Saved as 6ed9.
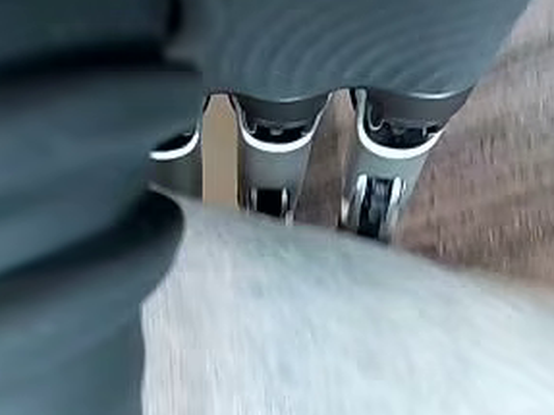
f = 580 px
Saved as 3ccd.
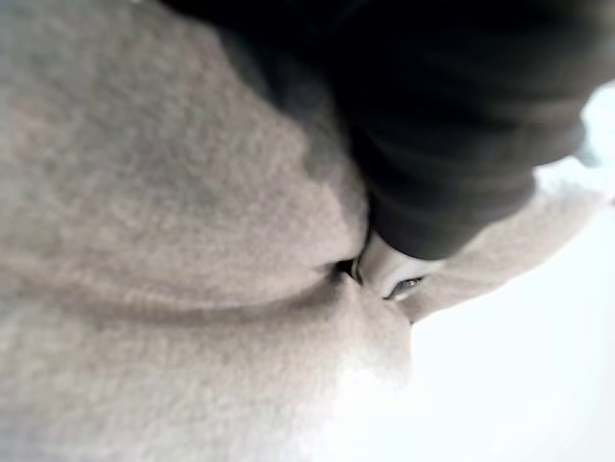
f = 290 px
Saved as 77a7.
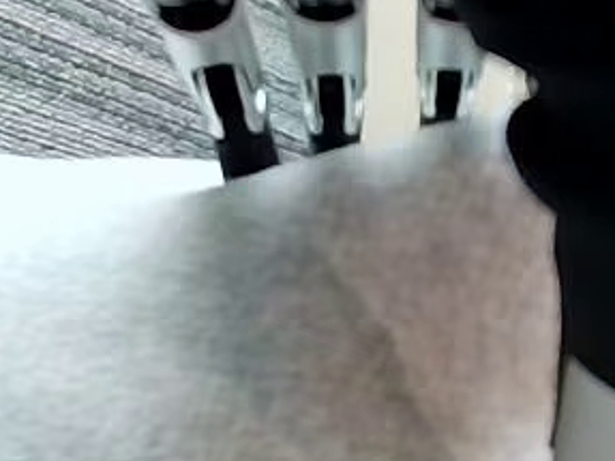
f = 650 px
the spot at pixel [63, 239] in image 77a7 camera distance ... 5.1 in
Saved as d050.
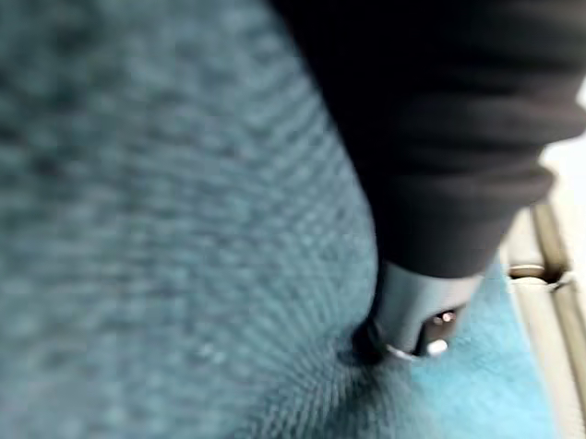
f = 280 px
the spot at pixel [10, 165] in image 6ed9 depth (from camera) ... 1.8 in
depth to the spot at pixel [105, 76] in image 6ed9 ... 2.0 in
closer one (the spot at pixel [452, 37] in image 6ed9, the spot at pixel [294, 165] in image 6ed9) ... the spot at pixel [452, 37] in image 6ed9
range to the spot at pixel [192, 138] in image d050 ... 2.9 in
